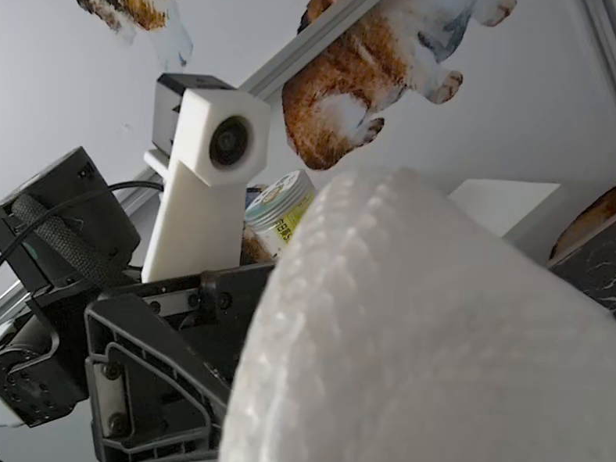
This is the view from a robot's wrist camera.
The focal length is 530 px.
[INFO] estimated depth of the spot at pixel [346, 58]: 28.2 inches
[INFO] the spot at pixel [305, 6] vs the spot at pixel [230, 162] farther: The spot at pixel [305, 6]
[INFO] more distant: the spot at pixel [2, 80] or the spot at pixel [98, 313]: The spot at pixel [2, 80]
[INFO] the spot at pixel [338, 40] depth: 27.9 inches
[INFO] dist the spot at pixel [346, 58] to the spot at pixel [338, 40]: 0.9 inches
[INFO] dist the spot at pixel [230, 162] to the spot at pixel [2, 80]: 20.7 inches
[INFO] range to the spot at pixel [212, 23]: 26.5 inches
